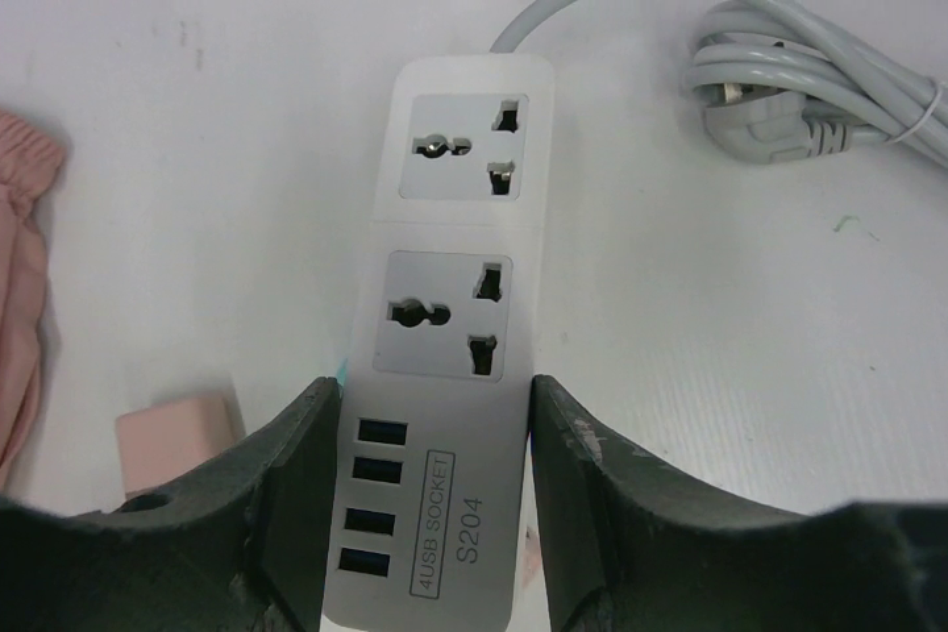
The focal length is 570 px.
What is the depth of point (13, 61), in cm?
28.1
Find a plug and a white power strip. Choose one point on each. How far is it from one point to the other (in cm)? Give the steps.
Plug: pixel (755, 124), depth ≈ 20.0 cm
White power strip: pixel (433, 421), depth ≈ 13.8 cm
Gap across the image ≈ 14.6 cm
Depth gap = 20.0 - 13.8 = 6.2 cm
Straight-line distance = √(gap across the image² + depth gap²) = √(14.6² + 6.2²) = 15.9 cm
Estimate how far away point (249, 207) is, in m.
0.262
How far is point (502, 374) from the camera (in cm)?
13.9
